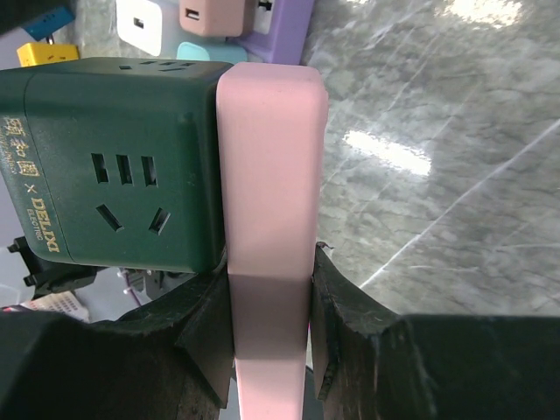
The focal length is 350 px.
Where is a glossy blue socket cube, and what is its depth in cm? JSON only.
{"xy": [49, 22], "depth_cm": 46.2}
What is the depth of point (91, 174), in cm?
8.7
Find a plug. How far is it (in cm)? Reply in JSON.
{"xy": [206, 17], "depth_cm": 20.3}
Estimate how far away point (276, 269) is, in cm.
10.5
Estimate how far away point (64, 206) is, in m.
0.091
